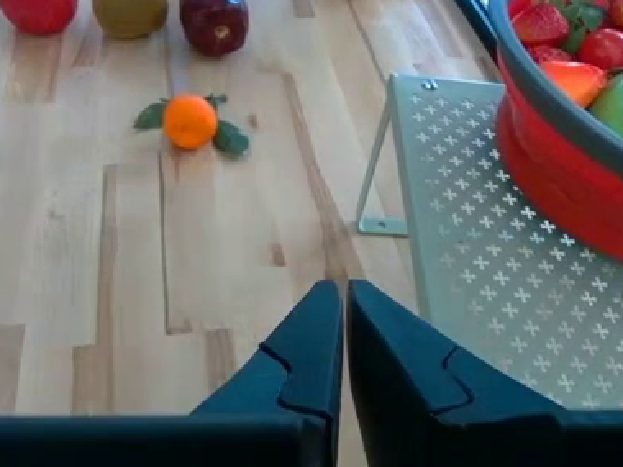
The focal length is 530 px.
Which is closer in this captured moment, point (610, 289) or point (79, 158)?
point (610, 289)

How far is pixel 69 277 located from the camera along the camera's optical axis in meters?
0.361

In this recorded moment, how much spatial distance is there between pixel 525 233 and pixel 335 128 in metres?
0.257

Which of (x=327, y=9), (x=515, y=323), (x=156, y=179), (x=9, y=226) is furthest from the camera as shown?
(x=327, y=9)

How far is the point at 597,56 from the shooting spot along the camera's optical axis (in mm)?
243

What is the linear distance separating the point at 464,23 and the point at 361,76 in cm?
17.6

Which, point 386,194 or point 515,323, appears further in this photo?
point 386,194

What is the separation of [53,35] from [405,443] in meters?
0.560

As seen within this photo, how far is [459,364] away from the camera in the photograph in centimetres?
7.0

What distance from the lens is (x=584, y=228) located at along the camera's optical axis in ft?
0.785

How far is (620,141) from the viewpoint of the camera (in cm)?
18.2

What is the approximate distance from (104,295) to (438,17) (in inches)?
19.11

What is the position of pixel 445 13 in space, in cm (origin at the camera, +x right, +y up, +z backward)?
(15.7, 25.9, -62.3)

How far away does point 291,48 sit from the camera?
543 millimetres

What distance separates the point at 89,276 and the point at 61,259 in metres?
0.025

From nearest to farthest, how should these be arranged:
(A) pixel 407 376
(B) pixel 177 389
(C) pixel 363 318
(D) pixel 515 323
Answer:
1. (A) pixel 407 376
2. (C) pixel 363 318
3. (D) pixel 515 323
4. (B) pixel 177 389

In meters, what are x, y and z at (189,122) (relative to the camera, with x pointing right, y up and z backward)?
(-0.097, 0.089, -0.420)

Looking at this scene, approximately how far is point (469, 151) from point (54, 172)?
1.022 feet

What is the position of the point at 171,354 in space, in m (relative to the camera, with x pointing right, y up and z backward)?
(-0.089, -0.077, -0.339)

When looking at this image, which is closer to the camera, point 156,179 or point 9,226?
point 9,226

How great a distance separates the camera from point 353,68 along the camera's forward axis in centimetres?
53.8

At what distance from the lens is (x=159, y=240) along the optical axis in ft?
1.275

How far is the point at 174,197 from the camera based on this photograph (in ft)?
1.353
